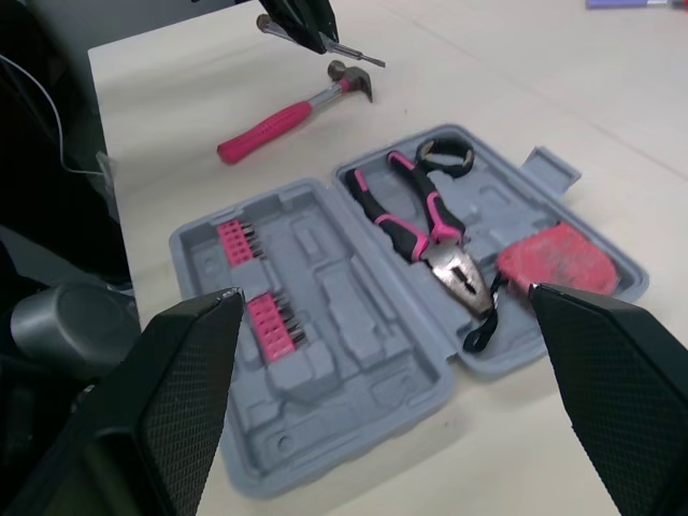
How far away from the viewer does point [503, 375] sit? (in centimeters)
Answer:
22.7 cm.
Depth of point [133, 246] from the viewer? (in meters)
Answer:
0.336 m.
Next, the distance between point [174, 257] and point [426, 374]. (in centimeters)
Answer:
18.6 cm.
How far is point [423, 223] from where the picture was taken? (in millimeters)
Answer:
294 mm.
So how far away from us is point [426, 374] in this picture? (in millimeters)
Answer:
224 mm.
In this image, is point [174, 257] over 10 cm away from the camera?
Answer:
Yes.
